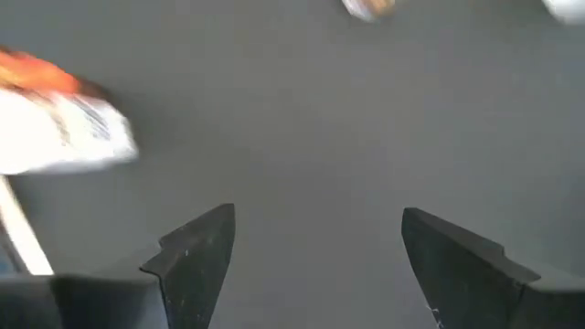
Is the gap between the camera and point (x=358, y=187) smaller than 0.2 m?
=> No.
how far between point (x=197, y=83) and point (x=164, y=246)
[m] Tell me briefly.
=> About 0.237 m, straight-line.
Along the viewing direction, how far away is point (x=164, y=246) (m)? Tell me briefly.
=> Around 0.071 m.
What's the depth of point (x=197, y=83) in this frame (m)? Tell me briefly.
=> 0.278 m.
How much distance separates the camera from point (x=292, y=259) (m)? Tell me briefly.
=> Estimated at 0.288 m.
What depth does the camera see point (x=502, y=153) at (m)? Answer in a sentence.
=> It's 0.273 m away.
